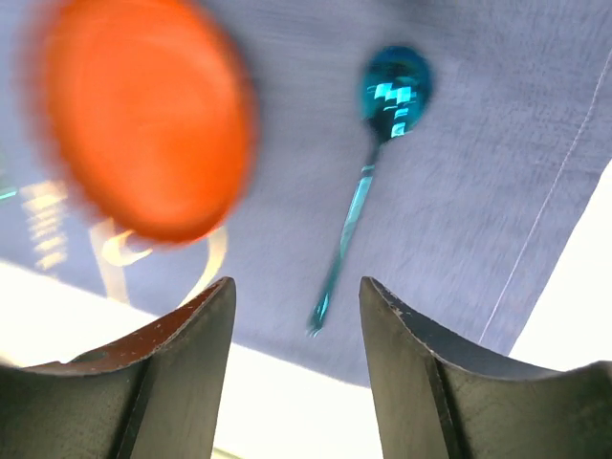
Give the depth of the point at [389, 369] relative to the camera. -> about 102 millimeters
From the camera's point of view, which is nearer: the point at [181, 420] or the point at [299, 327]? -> the point at [181, 420]
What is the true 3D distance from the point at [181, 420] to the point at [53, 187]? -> about 318 millimeters
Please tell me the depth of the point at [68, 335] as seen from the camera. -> about 407 millimeters
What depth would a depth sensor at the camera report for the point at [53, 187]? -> about 324 millimeters
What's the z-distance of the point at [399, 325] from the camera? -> about 96 millimeters
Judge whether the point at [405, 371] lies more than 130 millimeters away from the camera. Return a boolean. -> false
